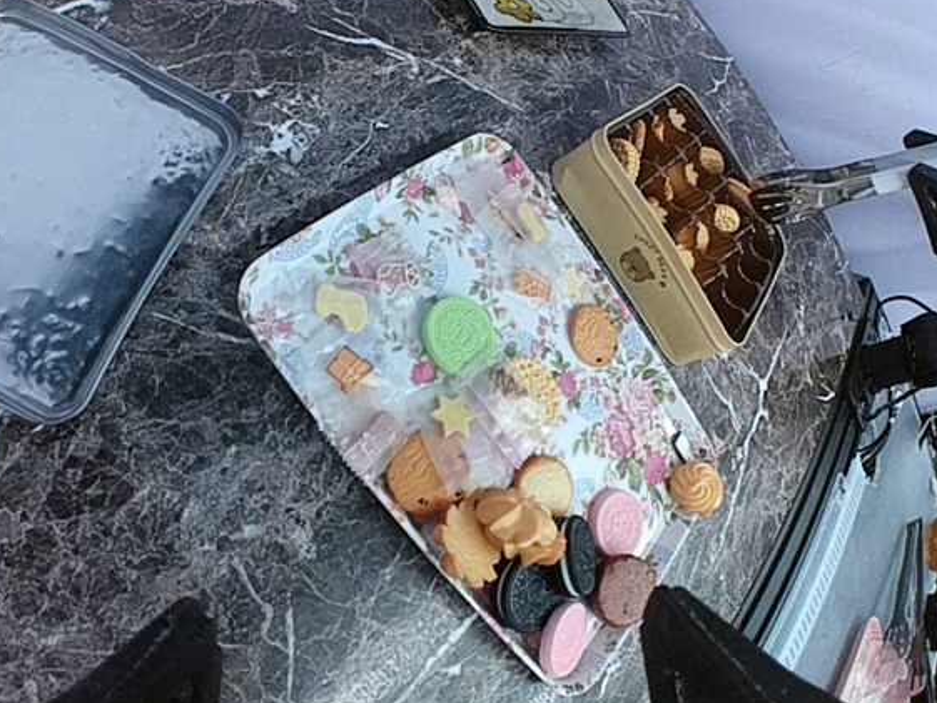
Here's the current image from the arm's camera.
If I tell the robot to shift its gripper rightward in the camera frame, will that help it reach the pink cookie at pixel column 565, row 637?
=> yes
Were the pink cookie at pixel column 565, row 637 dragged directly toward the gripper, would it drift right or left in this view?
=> left
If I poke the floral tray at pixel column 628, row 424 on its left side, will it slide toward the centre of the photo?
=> no
